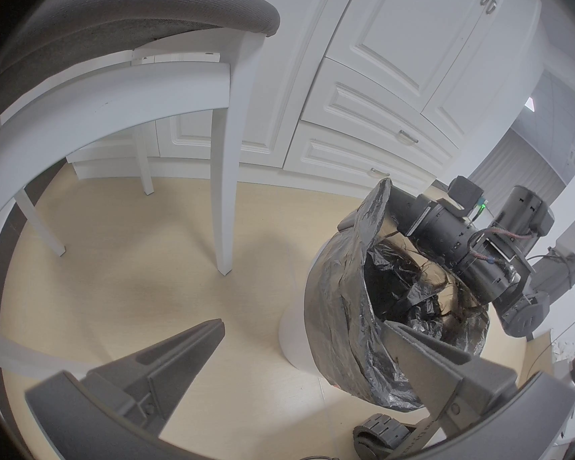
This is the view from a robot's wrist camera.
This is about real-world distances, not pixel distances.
The Euclidean distance from point (222, 258) to point (260, 367) measures 9.1 inches.
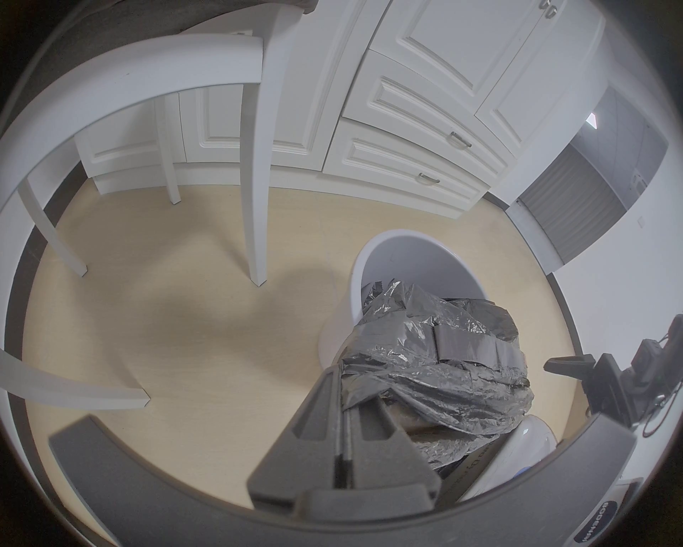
The Euclidean distance from point (506, 246) to point (185, 261) measures 70.6 inches.
